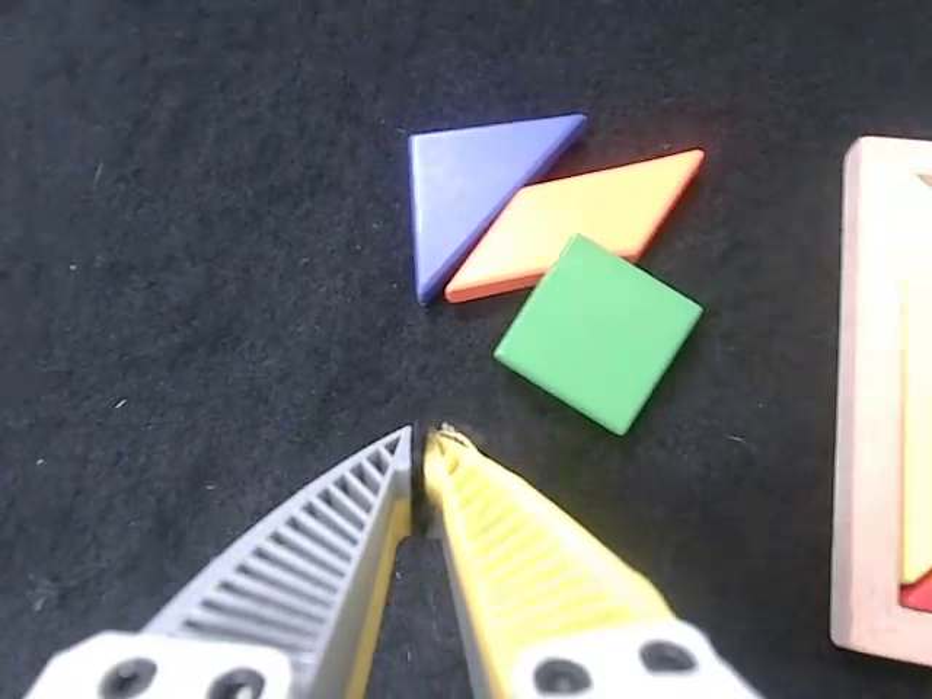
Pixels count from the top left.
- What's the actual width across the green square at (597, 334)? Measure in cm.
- approx. 3.5 cm
